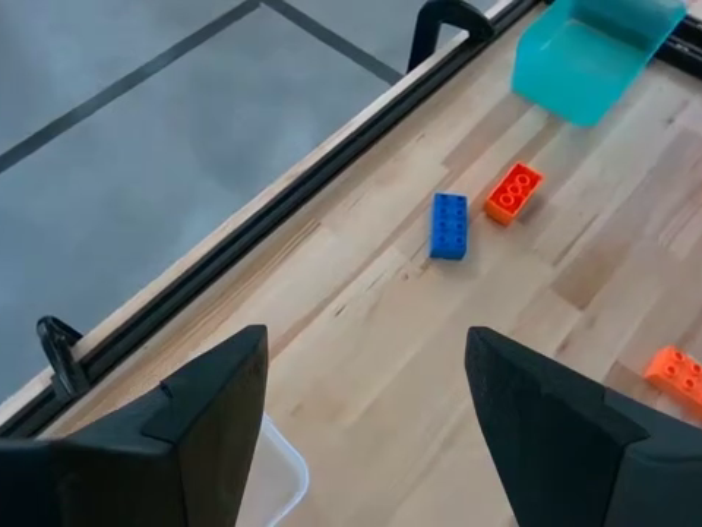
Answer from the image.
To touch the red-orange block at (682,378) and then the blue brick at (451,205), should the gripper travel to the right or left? left
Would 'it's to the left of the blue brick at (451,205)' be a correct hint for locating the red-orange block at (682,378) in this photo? no
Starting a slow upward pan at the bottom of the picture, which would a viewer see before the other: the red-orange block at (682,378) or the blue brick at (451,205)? the red-orange block
